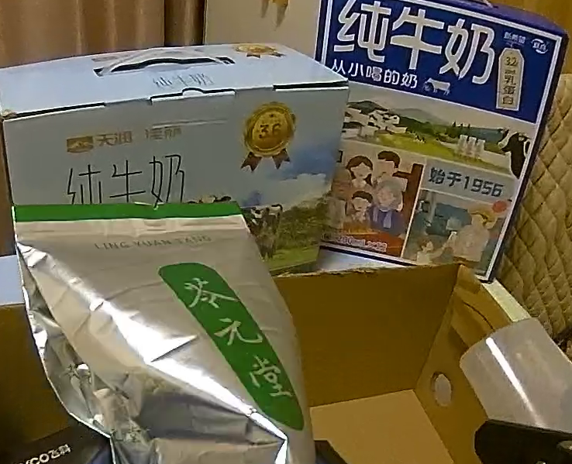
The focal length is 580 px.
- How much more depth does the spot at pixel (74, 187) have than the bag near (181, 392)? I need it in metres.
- Just about 0.265 m.
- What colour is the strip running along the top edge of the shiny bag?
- The strip along the top of the bag is green.
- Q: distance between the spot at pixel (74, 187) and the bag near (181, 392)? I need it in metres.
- Looks like 0.301 m.
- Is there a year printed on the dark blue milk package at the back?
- Yes, it has 1956 printed on it.
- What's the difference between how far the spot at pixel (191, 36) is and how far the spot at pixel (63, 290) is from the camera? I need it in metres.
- 1.137 m farther.
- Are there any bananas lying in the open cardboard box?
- No, none in view.
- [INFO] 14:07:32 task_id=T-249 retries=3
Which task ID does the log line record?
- T-249
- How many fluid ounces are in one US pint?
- One US pint is 16 US fluid ounces.
